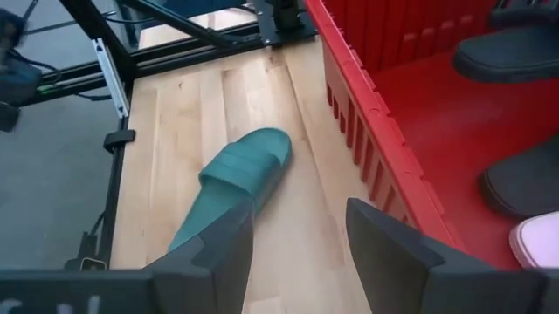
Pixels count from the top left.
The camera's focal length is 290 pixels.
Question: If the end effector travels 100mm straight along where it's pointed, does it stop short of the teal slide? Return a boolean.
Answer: true

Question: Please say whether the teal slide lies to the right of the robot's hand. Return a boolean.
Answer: false

